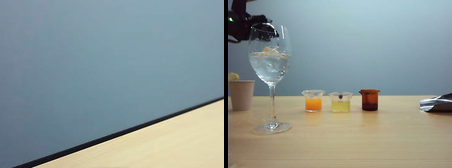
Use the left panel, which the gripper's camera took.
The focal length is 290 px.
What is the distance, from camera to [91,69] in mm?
1638

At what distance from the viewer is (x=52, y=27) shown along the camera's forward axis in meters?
1.494

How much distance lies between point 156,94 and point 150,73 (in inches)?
6.38

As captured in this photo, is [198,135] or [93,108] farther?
[93,108]

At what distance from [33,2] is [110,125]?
2.703ft

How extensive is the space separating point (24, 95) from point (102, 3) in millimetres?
624

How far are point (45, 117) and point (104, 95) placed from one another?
13.78 inches

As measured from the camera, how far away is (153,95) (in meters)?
1.856

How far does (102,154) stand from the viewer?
53.5 cm

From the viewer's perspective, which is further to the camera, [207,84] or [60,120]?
[207,84]

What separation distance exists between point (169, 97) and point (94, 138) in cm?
56.6

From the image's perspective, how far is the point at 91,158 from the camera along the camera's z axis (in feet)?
1.736

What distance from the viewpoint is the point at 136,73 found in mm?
1750

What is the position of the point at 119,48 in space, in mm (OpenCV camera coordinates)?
(44, -202, 1656)

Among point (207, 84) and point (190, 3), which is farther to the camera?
point (207, 84)

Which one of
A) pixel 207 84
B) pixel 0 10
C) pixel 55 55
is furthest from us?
pixel 207 84

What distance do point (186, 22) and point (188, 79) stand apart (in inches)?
15.39

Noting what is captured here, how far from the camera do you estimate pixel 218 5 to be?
181.6cm

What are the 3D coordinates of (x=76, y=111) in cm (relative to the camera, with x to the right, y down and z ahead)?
(-20.7, 16.0, 169.2)

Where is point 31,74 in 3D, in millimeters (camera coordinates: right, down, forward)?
(-403, -47, 1537)

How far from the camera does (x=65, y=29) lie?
4.978ft

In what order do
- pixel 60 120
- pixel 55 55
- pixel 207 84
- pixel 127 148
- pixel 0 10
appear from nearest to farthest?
pixel 127 148 → pixel 0 10 → pixel 55 55 → pixel 60 120 → pixel 207 84

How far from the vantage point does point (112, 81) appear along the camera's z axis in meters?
1.708
